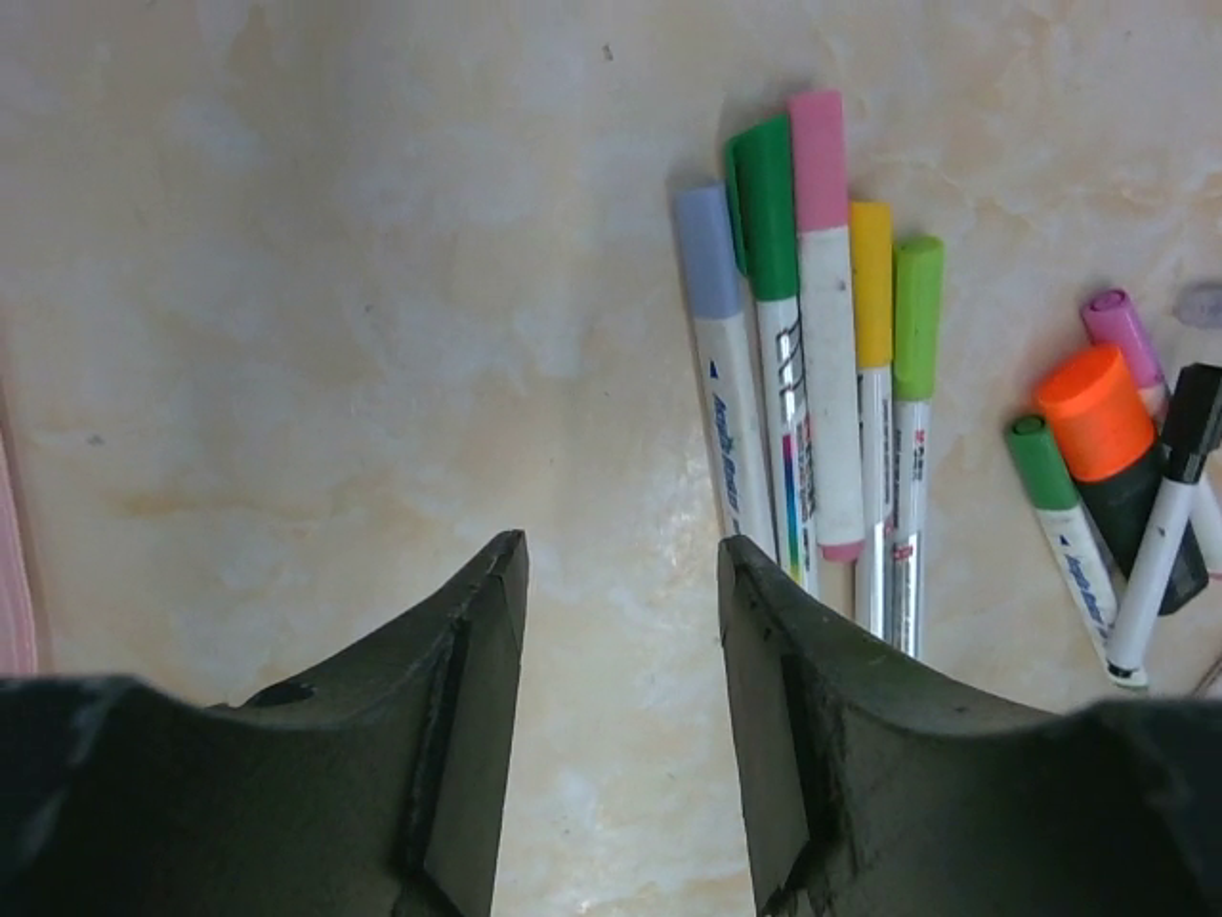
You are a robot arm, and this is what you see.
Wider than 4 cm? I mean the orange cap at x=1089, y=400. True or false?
false

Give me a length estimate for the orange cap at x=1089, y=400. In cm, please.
3.7 cm end to end.

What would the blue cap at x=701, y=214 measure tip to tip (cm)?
Around 3.0 cm long.

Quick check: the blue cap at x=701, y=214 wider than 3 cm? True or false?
false

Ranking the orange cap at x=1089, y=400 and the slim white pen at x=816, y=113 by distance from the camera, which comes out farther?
I'd go with the orange cap.

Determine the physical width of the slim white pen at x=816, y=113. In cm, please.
Best guess: 1.3 cm.

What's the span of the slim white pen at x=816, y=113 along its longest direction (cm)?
It's about 12.1 cm long.

